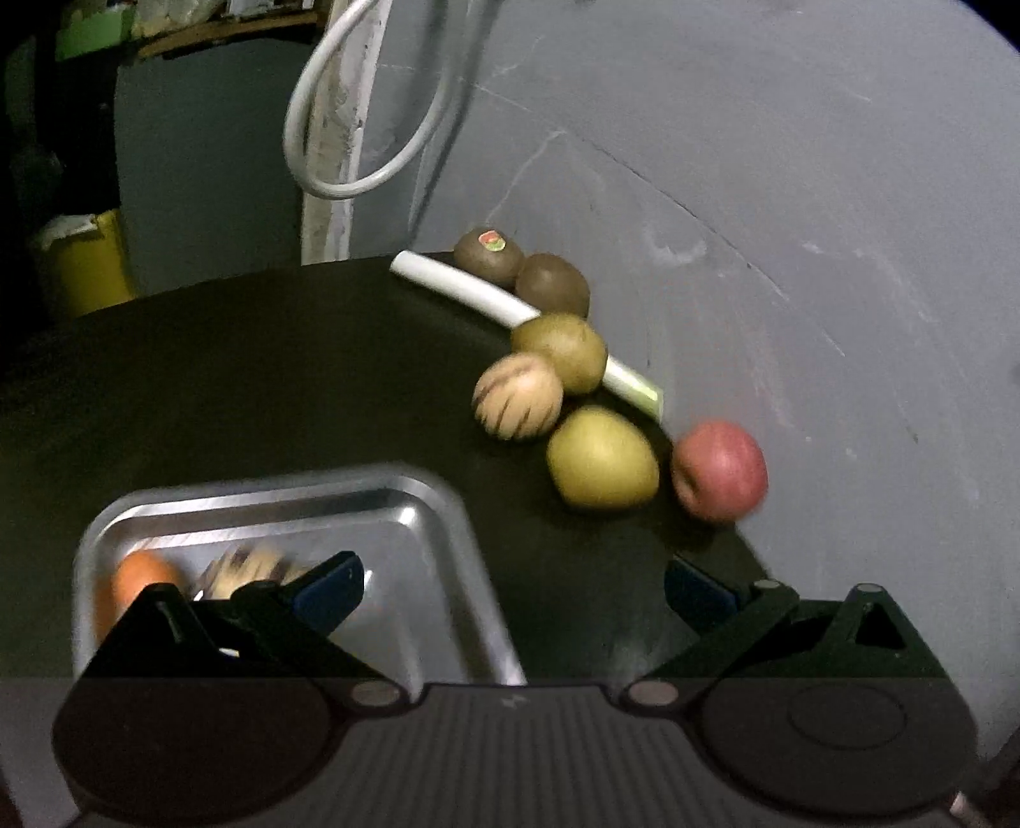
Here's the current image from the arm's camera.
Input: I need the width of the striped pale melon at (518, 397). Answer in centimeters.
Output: 5.3
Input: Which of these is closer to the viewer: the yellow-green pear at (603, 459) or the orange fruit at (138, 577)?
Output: orange fruit
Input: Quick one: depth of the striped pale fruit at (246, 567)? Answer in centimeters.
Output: 15.5
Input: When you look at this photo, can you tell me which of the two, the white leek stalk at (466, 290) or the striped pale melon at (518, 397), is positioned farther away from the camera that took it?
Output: white leek stalk
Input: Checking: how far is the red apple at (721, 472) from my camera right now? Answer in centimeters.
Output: 26.5
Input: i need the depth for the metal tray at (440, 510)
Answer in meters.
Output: 0.237
